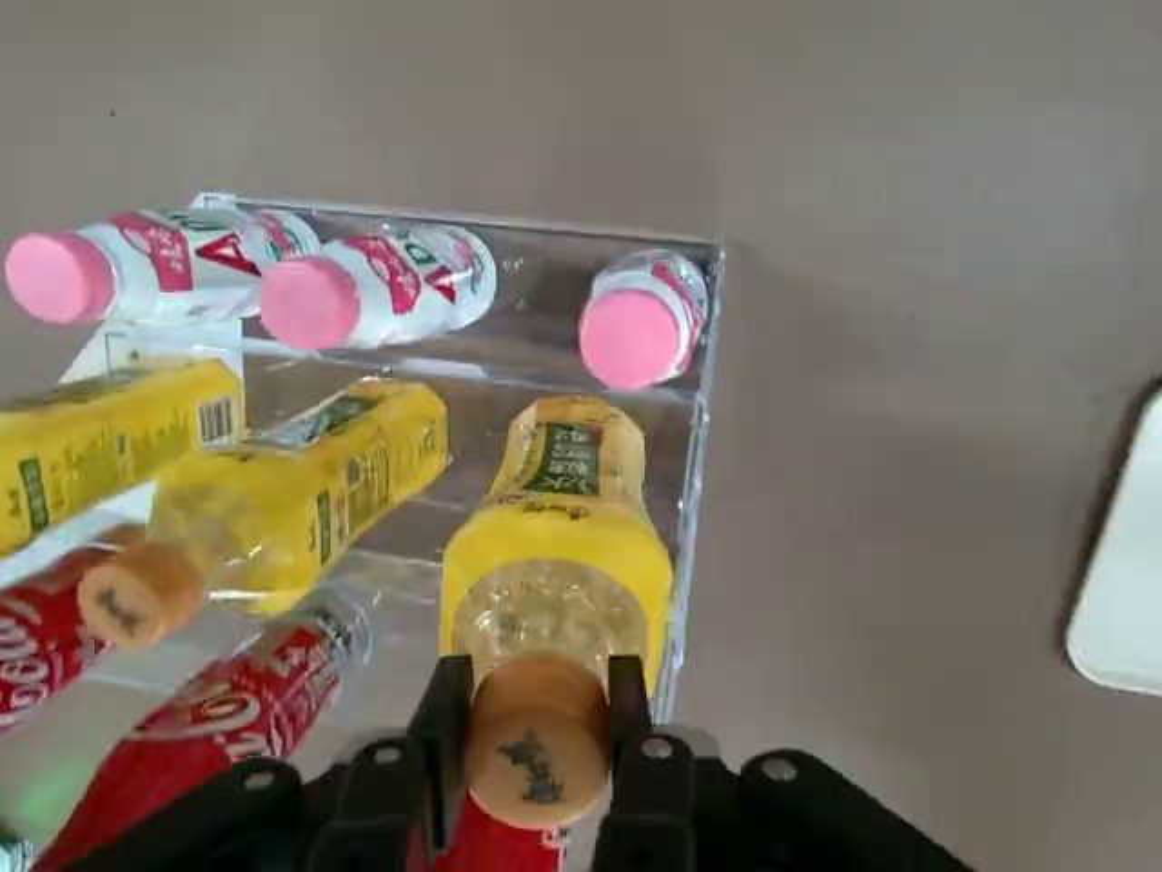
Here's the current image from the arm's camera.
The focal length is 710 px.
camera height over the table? 0.477 m
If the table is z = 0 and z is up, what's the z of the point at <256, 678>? 0.260 m
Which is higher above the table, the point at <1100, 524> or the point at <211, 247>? the point at <211, 247>
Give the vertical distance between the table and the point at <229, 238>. 0.100 m
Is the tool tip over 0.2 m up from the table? yes
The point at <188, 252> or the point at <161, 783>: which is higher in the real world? the point at <161, 783>
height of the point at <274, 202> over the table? 0.015 m
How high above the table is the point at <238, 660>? 0.253 m
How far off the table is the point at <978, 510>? 0.000 m
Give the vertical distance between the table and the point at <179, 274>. 0.146 m
